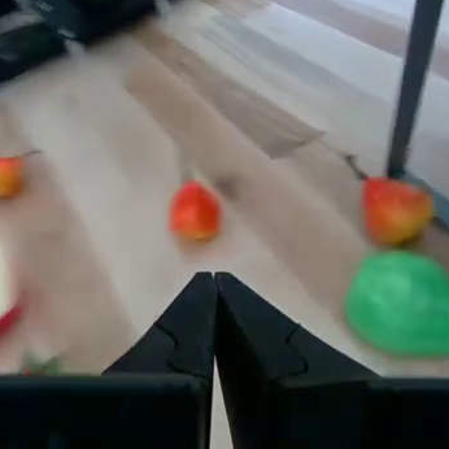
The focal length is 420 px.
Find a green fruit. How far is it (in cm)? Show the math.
Pixel: (414, 314)
Opposite edges: (420, 354), (424, 257)
Size in pixels = sqrt((424 - 420)**2 + (354 - 257)**2) = 97 px
True size ~ 4.3 cm
Distance from the camera = focal length * true size / size in pixels = 420 * 4.3 / 97 = 18.6 cm
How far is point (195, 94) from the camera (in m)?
0.35
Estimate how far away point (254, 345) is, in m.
0.07
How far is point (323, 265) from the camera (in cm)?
22.0
